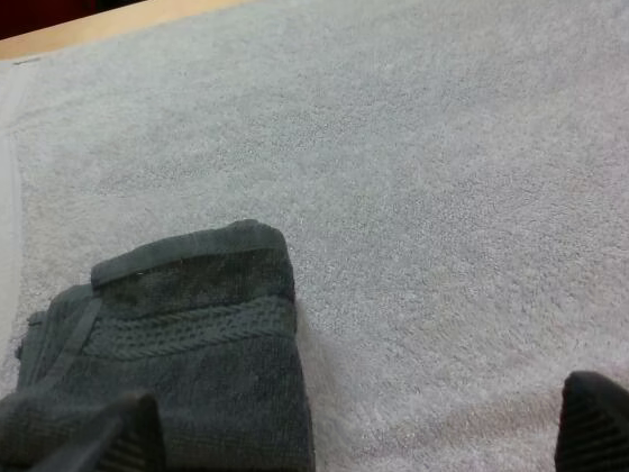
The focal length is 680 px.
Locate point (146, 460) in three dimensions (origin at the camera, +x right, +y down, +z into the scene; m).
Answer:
(-0.023, 0.031, 0.095)

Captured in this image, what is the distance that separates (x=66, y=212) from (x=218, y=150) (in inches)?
4.51

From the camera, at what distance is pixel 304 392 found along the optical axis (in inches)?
12.21

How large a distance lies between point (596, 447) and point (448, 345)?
27.6 cm

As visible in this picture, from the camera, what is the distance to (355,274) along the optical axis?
40.3 centimetres

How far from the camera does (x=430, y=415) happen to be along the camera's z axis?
1.098ft

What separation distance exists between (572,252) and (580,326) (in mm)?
51

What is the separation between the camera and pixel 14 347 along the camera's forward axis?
0.413 m

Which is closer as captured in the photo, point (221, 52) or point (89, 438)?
point (89, 438)

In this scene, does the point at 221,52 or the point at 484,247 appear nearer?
the point at 484,247

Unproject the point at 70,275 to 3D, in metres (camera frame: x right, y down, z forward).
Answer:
(-0.156, 0.026, 0.444)

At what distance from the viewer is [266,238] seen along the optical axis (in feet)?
1.184

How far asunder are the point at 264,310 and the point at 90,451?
10.25 inches

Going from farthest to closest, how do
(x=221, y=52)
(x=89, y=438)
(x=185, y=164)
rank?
(x=221, y=52), (x=185, y=164), (x=89, y=438)

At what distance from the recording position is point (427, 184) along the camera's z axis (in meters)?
0.442

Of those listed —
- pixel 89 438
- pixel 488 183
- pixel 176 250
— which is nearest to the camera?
pixel 89 438

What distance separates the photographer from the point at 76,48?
25.18 inches

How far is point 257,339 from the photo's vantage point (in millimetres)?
329

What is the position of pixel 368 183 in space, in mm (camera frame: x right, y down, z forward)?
(36, -35, 453)

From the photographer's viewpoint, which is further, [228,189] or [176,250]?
[228,189]

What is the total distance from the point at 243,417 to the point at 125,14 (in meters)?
0.496

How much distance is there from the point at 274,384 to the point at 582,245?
0.647 feet

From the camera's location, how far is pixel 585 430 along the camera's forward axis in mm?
90
